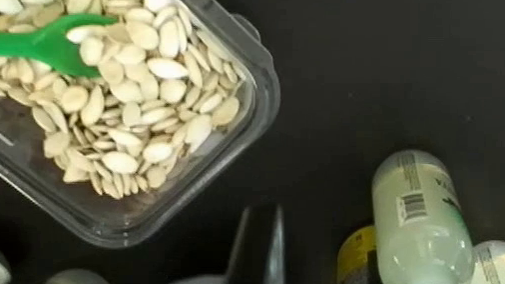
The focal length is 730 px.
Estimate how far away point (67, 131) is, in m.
0.387
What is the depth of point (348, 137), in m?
0.436
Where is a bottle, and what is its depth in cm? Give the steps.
Position in the image: (422, 235)
Edge pixels: (380, 269), (472, 261)
Size in the image = sqrt((472 - 380)^2 + (269 - 261)^2) = 92 px
Physical size ≈ 4.5 cm
Distance = focal length * physical size / size in the image = 730 * 4.5 / 92 = 35.7 cm
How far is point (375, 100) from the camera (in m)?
0.427
